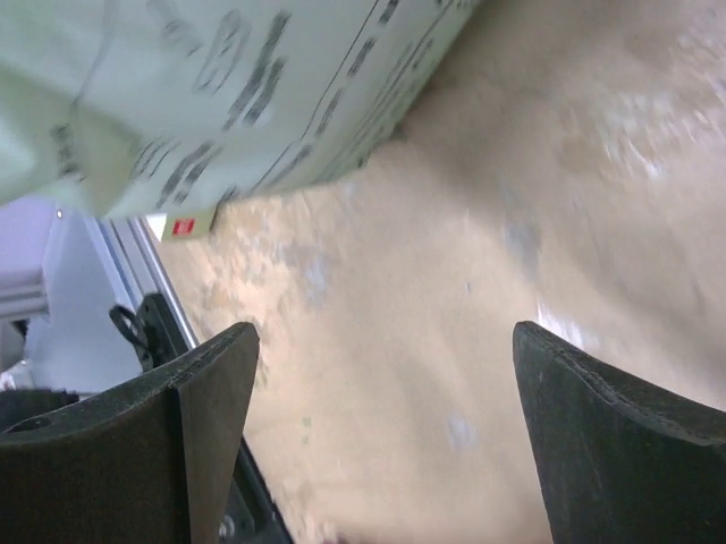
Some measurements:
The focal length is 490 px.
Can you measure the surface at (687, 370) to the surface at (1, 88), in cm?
20 centimetres.
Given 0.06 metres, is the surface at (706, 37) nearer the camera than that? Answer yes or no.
No.
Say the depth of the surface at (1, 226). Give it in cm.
54 centimetres.
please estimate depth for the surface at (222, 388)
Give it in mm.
119 millimetres.
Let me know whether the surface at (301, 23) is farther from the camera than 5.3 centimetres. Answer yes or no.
Yes.
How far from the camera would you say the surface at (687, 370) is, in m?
0.15 metres.
